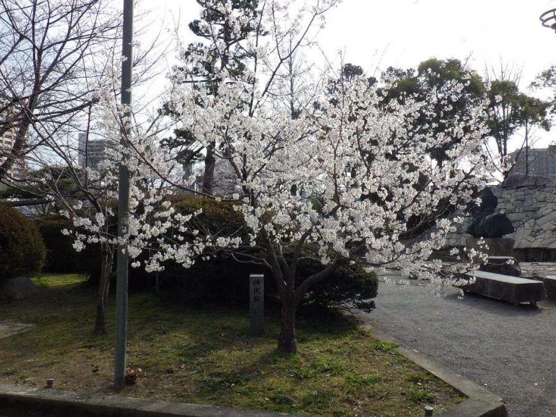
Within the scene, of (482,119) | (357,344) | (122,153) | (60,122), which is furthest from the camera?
(60,122)

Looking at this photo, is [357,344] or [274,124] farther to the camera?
[357,344]

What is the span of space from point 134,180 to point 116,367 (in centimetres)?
201

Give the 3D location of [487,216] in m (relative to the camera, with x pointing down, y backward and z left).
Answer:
(0.25, -14.67, -6.38)

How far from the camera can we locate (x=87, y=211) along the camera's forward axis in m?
6.87

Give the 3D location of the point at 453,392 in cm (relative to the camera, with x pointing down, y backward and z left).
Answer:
(159, -418, -152)

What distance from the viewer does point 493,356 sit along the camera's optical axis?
18.0 feet

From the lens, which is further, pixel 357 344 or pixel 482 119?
pixel 482 119

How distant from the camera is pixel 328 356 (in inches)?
203

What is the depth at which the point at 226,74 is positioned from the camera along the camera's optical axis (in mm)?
5033

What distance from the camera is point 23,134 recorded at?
8.56 metres

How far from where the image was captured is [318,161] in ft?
15.4

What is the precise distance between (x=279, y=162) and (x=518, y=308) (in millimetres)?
5997

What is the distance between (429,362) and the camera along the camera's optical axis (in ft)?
16.3

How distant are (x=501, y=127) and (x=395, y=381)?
2632cm

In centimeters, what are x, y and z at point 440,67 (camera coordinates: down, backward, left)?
(-673, -2303, -777)

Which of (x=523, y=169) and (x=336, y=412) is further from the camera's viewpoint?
(x=523, y=169)

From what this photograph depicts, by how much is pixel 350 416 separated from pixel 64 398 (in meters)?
2.41

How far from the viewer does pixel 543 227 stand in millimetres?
18408

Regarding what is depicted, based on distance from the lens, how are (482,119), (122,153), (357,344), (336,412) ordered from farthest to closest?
1. (482,119)
2. (357,344)
3. (122,153)
4. (336,412)

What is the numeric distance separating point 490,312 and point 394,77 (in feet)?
15.6

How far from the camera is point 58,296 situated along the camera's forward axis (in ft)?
31.3

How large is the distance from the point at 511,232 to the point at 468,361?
1076cm
